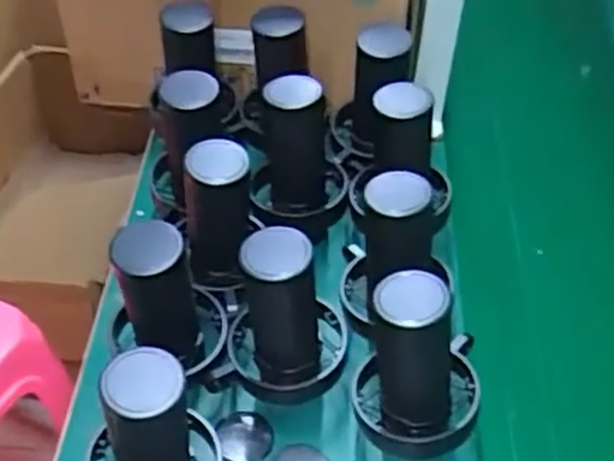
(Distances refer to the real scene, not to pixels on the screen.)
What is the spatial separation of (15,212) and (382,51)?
1.298 meters

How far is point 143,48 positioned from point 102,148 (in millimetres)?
901

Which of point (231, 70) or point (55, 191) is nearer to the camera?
point (231, 70)

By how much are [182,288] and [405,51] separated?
349 mm

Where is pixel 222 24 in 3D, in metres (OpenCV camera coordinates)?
(-0.094, -0.225, 0.874)

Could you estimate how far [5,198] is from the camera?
5.911 ft

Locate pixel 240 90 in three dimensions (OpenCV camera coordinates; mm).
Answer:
(-80, -166, 942)

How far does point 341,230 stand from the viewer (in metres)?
0.809

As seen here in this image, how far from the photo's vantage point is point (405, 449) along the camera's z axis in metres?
0.568

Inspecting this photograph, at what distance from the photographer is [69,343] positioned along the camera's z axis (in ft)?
4.210

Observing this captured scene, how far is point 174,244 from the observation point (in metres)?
0.568

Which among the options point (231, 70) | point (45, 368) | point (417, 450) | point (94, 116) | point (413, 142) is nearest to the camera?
point (417, 450)

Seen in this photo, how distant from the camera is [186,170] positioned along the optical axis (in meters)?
0.628

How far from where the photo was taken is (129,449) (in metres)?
0.547

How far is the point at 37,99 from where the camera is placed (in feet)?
5.730

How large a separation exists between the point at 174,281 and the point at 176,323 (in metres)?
0.058

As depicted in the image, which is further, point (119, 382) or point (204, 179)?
point (204, 179)

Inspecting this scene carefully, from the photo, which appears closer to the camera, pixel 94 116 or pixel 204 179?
pixel 204 179

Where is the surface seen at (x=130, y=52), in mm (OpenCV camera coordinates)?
(-203, -202, 901)

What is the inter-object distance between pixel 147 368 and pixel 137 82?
1.746 ft

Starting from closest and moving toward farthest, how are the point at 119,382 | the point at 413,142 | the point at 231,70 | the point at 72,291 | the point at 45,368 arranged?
the point at 119,382, the point at 413,142, the point at 231,70, the point at 45,368, the point at 72,291

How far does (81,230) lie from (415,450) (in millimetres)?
1324

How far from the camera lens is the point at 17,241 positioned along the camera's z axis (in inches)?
70.74
